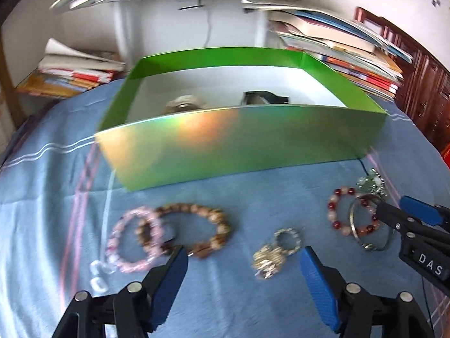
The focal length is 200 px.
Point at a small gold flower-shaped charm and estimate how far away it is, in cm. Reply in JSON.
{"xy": [268, 259], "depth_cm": 13.1}
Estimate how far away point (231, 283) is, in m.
0.132
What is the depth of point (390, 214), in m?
0.137
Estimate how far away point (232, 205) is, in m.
0.169
